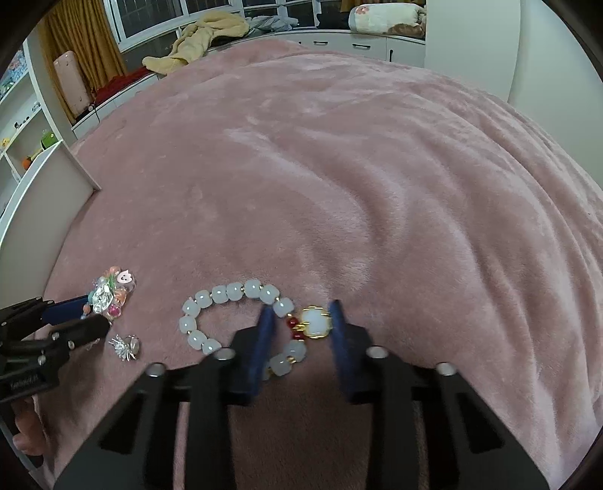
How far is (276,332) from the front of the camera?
107 millimetres

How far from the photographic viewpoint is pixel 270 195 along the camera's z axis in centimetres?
15.5

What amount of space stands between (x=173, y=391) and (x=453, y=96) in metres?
0.41

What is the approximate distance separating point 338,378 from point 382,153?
6.14 inches

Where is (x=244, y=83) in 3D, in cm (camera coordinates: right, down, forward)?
(-10.1, -28.9, 31.6)

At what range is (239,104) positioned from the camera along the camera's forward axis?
0.27 m

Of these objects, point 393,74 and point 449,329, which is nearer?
point 449,329

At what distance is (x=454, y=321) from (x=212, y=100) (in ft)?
1.33

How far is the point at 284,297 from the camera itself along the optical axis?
116 millimetres

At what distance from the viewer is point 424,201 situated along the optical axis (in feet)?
0.43

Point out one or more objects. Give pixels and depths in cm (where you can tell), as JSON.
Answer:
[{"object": "colourful bracelet", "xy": [113, 294]}, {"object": "gold-trimmed white charm", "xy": [316, 322], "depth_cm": 10.7}, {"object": "white bead bracelet", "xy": [226, 292]}, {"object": "brooch", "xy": [126, 345], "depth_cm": 10.5}]

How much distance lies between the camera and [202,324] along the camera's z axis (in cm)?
11.1

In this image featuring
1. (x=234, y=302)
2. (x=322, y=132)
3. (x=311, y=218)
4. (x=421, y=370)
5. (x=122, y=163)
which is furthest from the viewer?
(x=122, y=163)

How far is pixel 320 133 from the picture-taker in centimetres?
19.3

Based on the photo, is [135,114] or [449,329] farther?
[135,114]

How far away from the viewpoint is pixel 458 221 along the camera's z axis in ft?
0.39

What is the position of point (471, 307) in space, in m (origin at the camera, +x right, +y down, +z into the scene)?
(0.086, 0.029, 0.092)

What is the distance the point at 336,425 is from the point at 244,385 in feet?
0.16
